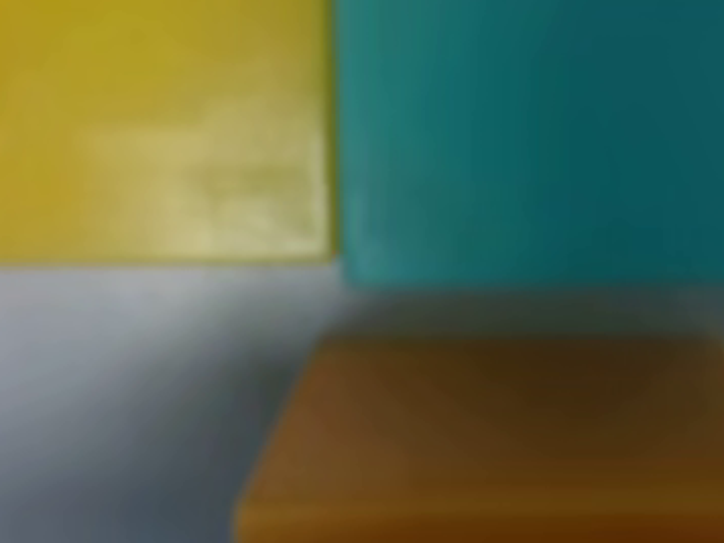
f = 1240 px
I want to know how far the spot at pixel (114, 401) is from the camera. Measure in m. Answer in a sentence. Along the camera's viewing axis, the spot at pixel (114, 401) is 0.123 m out.
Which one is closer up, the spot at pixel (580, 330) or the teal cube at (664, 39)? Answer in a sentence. Of the spot at pixel (580, 330) and the teal cube at (664, 39), the one in front from the camera's view is the teal cube at (664, 39).
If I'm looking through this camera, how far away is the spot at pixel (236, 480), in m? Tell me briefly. The spot at pixel (236, 480) sits 0.123 m from the camera.
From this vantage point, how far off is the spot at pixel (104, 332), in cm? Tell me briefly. The spot at pixel (104, 332) sits 12.2 cm from the camera.
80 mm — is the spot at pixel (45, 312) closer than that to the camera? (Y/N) N.
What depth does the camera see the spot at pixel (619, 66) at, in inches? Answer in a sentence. The spot at pixel (619, 66) appears at a camera distance of 3.0 in.
